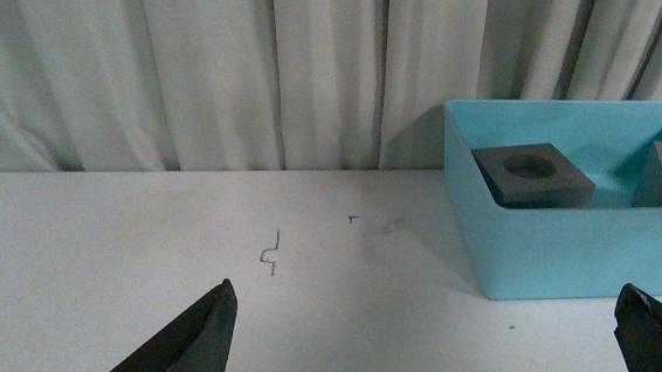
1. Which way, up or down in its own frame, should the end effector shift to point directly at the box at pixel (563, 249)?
Down
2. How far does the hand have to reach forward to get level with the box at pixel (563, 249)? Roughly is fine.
About 228 millimetres
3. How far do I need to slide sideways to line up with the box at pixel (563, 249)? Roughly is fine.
Right by 146 millimetres
